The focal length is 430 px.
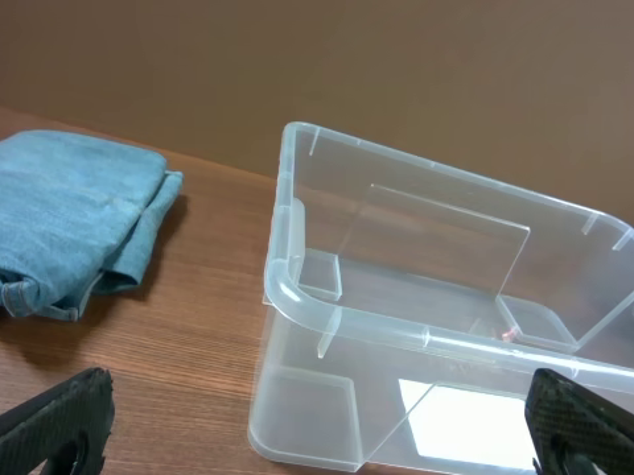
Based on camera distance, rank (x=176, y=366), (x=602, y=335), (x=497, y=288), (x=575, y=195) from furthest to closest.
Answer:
1. (x=575, y=195)
2. (x=497, y=288)
3. (x=602, y=335)
4. (x=176, y=366)

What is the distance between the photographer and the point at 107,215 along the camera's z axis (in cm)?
35.5

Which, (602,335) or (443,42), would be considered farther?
(443,42)

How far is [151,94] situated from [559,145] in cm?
56.2

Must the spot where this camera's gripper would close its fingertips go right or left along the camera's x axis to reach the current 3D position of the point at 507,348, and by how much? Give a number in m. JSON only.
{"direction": "right", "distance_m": 0.090}

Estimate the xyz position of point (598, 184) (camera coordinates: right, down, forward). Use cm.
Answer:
(43.0, -8.1, 64.1)

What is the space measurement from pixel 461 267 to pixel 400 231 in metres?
0.089

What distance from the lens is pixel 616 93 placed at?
1.852ft

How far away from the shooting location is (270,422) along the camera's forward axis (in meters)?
0.240

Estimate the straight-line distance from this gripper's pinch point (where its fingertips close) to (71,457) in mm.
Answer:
50

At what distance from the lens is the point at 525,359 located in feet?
0.655

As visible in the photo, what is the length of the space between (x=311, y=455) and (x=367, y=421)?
0.152 ft

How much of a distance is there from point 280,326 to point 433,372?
0.262 feet

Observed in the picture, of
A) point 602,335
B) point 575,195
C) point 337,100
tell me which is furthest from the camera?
point 575,195

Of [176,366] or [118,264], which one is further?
[118,264]

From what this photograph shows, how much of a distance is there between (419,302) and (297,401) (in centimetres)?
25.2

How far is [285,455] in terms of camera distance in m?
0.254

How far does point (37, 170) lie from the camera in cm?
37.3

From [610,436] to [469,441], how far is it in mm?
226

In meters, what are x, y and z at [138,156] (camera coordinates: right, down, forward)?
(-0.184, -0.083, 0.443)

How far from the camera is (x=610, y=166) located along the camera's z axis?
2.051 ft

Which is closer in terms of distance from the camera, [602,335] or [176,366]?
[176,366]

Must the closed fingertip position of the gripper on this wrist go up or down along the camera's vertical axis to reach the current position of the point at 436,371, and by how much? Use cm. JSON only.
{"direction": "down", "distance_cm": 3.3}

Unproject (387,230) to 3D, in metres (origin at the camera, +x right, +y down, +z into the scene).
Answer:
(0.075, -0.008, 0.456)

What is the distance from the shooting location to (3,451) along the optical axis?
0.211ft

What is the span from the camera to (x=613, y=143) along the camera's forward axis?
0.604m

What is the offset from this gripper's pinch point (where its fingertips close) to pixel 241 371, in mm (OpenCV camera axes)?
(-55, 63, 214)
